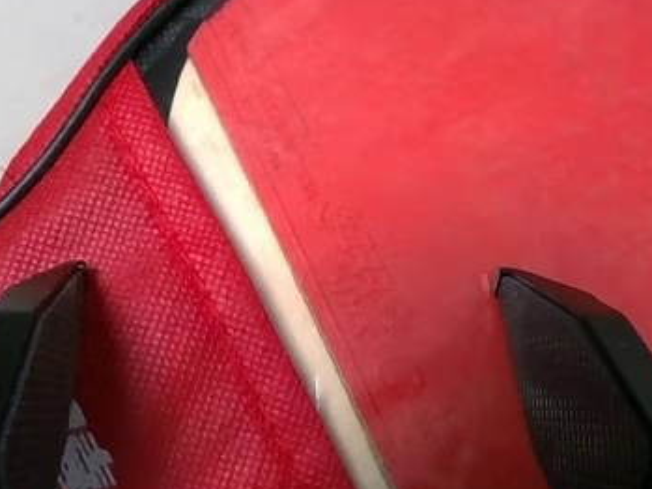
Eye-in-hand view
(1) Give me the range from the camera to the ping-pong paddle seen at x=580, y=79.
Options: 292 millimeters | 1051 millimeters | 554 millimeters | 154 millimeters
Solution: 154 millimeters
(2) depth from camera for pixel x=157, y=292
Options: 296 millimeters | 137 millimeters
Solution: 137 millimeters
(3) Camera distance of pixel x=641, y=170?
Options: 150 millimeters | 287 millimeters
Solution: 150 millimeters
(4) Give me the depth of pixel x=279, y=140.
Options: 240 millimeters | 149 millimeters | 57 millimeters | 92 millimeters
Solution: 149 millimeters
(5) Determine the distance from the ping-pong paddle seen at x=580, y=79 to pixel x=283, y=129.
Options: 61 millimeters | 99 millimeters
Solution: 61 millimeters
